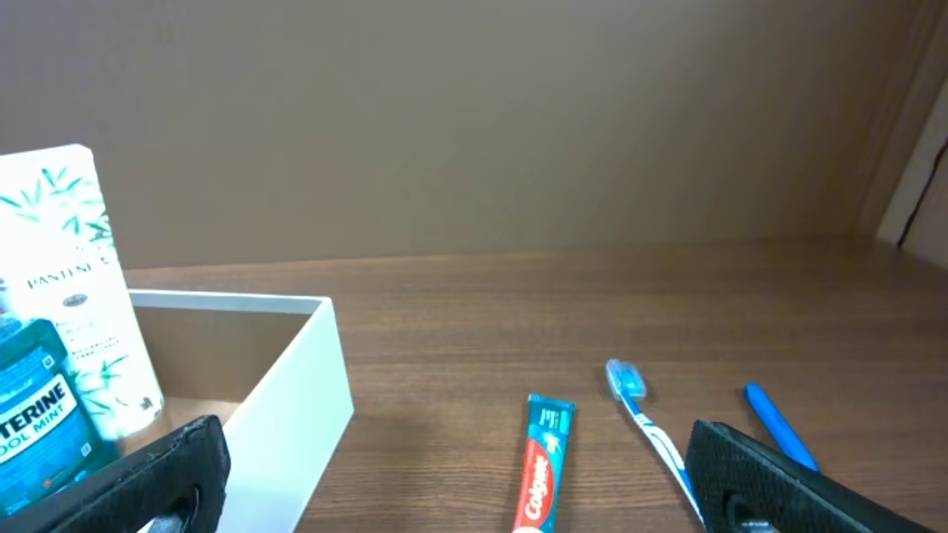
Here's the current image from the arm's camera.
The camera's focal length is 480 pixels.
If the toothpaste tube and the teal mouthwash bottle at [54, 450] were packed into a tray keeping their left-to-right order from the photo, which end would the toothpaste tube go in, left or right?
right
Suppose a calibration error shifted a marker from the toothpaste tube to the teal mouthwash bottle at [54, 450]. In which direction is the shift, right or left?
left
